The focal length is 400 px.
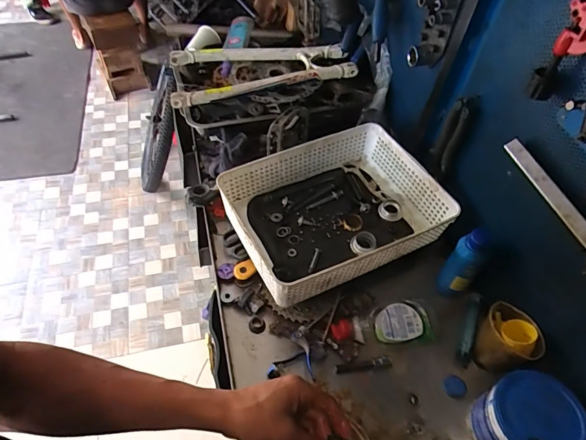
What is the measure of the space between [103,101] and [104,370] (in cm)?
224.0

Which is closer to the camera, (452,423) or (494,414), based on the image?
(494,414)

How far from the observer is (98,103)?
226.4 cm

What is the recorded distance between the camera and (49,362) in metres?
0.377

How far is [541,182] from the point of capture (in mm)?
487

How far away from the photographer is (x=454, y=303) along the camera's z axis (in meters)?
0.672

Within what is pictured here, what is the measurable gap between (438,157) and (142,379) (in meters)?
0.582

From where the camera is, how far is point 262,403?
1.340 feet

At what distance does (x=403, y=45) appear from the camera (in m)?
0.804

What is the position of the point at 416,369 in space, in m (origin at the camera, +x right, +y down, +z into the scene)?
(0.187, 0.227, 0.603)

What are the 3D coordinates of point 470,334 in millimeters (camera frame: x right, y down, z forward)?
(275, 178, 620)

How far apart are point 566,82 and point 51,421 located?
65.0cm

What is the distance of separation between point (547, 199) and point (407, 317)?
0.804 ft

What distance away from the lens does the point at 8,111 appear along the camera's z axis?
2099 millimetres

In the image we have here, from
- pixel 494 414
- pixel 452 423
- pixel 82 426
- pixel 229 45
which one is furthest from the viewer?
pixel 229 45

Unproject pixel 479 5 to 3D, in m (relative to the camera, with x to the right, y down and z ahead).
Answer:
(0.255, -0.292, 0.561)

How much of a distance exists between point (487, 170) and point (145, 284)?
1372 millimetres

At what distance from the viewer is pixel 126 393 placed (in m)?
0.393

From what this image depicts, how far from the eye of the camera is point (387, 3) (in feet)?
2.563

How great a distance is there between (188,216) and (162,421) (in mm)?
1465

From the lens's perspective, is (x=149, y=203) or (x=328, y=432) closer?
(x=328, y=432)

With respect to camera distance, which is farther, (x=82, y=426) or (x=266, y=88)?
(x=266, y=88)

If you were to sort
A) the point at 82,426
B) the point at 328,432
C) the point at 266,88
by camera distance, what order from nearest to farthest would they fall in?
1. the point at 82,426
2. the point at 328,432
3. the point at 266,88
